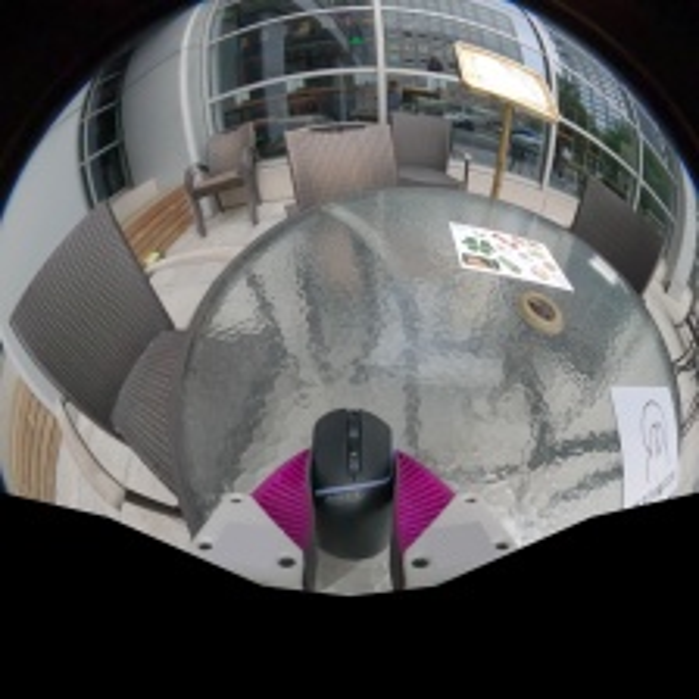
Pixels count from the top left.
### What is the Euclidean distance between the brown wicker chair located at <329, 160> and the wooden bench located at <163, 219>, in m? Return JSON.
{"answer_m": 2.082}

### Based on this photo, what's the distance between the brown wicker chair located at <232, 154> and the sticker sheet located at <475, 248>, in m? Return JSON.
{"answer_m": 2.657}

